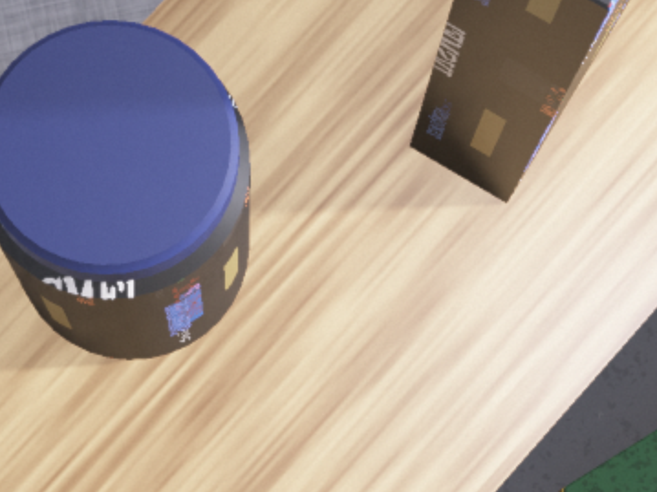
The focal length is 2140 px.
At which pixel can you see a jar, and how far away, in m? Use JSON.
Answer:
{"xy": [118, 187], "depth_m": 0.530}

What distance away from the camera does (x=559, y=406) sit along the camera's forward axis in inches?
25.71

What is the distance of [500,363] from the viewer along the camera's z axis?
65.5 centimetres

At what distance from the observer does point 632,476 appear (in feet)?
3.573

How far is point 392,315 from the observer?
65.7 centimetres

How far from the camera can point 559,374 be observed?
0.655m
